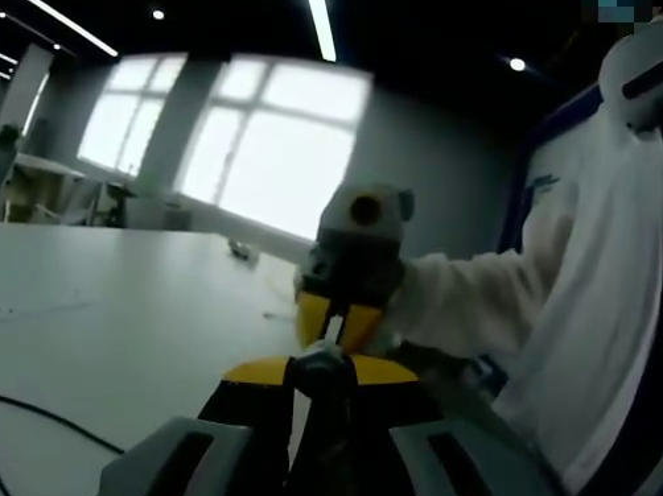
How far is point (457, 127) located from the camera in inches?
90.46

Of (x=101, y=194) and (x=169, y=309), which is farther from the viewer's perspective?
(x=101, y=194)

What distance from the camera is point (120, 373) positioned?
334 mm

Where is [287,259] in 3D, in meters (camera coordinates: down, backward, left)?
(0.105, -2.568, 0.408)

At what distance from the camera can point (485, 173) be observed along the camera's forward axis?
2302mm

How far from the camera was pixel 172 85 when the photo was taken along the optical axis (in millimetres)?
2510

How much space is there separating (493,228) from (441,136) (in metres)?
0.99

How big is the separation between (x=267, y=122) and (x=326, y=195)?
96.3cm

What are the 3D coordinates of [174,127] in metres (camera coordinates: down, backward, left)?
(-1.316, -2.531, 1.722)

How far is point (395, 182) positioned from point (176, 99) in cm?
259.1

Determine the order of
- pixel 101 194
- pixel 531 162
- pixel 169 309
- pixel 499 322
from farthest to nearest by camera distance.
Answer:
pixel 101 194 > pixel 531 162 > pixel 169 309 > pixel 499 322

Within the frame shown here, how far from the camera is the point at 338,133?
245.3cm

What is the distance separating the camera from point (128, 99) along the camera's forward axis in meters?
2.57

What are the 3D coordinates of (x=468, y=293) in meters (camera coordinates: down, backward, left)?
(0.061, -0.329, -0.177)

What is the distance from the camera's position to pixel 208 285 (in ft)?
3.13

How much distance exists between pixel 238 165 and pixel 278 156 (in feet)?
1.36

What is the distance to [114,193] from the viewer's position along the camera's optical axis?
233.2cm

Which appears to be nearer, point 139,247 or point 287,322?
point 287,322

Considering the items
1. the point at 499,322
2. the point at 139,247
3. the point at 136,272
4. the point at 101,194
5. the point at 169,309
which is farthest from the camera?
the point at 101,194

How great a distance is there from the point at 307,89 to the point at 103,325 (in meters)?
2.68

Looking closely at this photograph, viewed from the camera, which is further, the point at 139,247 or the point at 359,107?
the point at 359,107

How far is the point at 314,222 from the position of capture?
252.9cm

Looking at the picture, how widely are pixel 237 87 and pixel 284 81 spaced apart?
0.53m
